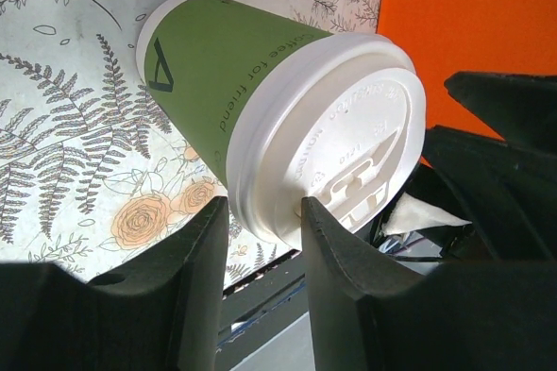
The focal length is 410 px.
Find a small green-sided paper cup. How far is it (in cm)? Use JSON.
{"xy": [291, 99], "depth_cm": 11.8}
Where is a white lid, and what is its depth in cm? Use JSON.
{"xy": [327, 143], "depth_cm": 13.4}
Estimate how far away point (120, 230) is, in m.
0.249
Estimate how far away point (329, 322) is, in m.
0.082
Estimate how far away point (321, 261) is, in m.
0.091
